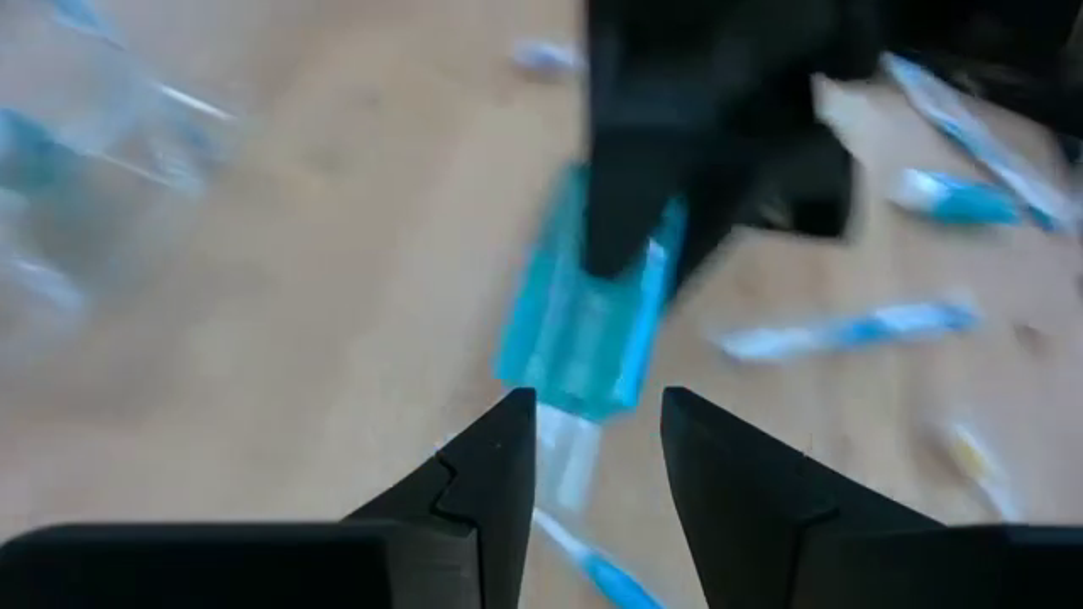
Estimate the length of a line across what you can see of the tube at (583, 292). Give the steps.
True size ~ 3.7 cm
Edges: (526, 272), (660, 319)
Apparent size = sqrt((660 - 526)**2 + (319 - 272)**2) = 142 px
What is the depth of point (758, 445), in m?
0.078
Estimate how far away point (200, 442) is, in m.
0.205
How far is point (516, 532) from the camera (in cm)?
8.2
